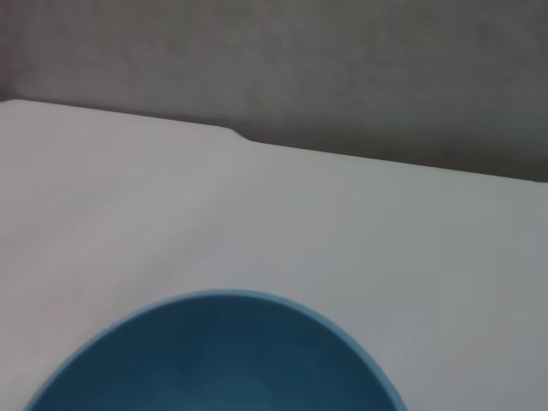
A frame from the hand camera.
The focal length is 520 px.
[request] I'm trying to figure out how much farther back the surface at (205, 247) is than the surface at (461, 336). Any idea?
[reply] 9.0 centimeters
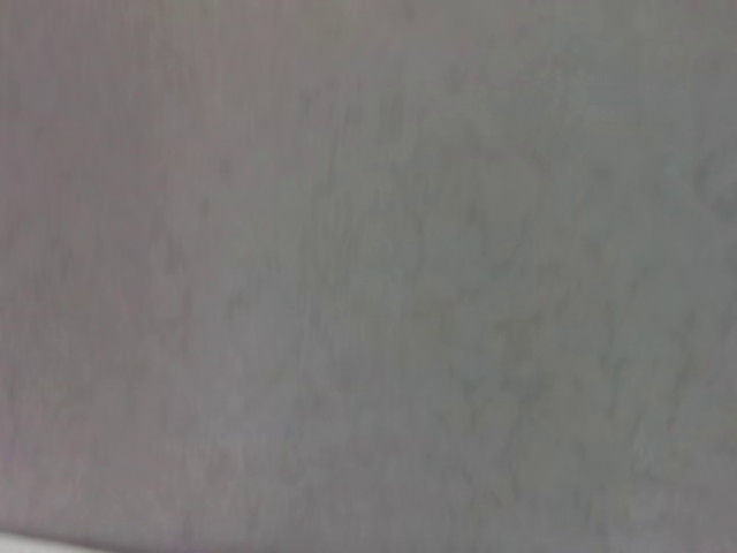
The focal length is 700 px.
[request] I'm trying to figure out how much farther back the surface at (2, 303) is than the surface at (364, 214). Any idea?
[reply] 8.0 centimeters
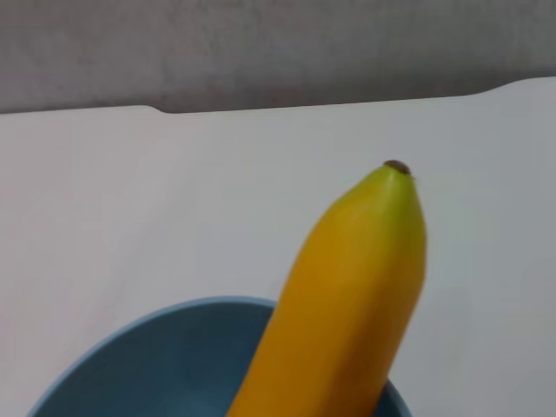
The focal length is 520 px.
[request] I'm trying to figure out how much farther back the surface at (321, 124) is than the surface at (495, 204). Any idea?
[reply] 11.3 centimeters
